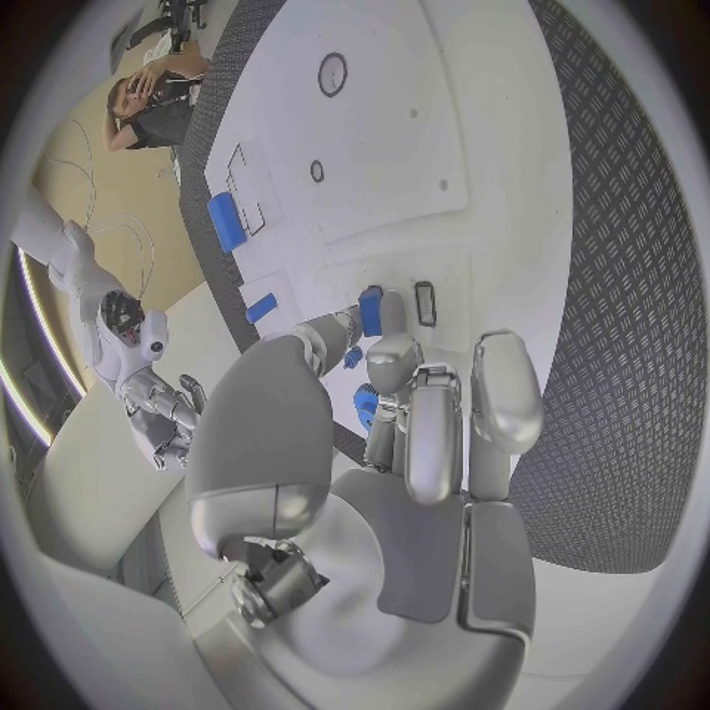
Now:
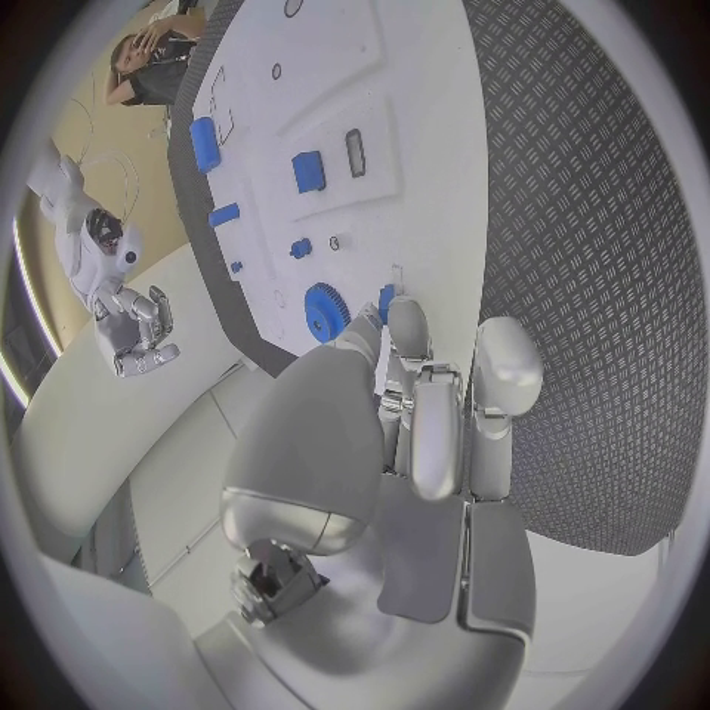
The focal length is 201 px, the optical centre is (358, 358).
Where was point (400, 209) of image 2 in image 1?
[466, 357]
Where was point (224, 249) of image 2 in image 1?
[256, 323]
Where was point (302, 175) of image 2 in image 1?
[366, 319]
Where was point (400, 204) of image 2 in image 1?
[466, 354]
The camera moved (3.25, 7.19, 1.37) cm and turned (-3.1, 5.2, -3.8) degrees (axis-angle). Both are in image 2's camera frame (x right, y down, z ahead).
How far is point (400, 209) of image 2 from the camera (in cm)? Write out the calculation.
Match in image 1: (466, 357)
Lens distortion: too large to triangulate
Depth by eye ≈ 11.1 cm
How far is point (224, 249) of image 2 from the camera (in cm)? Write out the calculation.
Match in image 1: (256, 323)
Lens distortion: too large to triangulate
Depth by eye ≈ 27.5 cm
